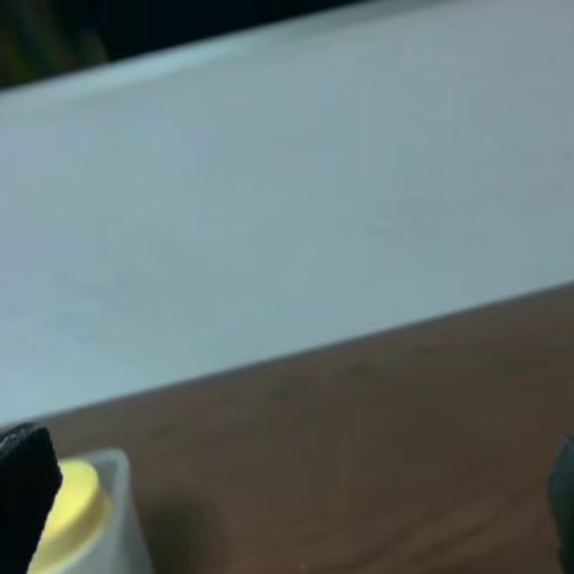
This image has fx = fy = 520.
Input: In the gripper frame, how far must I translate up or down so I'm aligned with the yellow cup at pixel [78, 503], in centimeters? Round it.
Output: down by 17
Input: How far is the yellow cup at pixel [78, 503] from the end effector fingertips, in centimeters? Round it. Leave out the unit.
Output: 25
